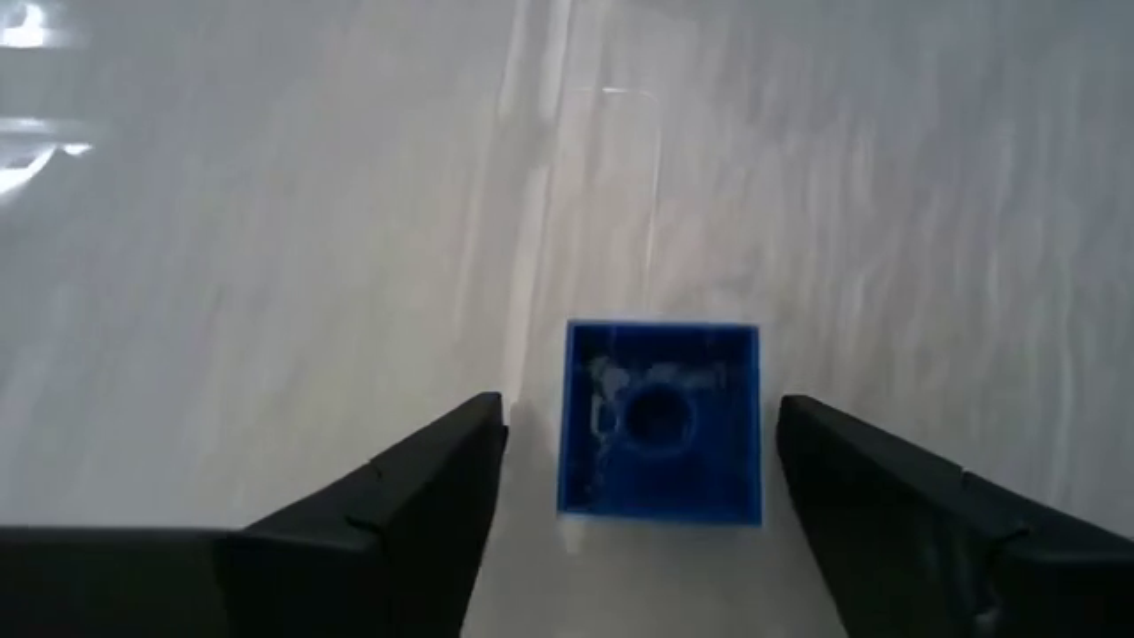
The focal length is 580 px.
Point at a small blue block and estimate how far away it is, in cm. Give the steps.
Pixel: (660, 443)
Opposite edges: (562, 419), (758, 424)
Span in pixels = √((758 - 562)² + (424 - 419)²) = 196 px
Actual span ≈ 3.1 cm
Distance = focal length × actual span / span in pixels = 580 × 3.1 / 196 = 9.2 cm
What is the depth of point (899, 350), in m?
0.112
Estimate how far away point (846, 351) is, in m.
0.114
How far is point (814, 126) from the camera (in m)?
0.124
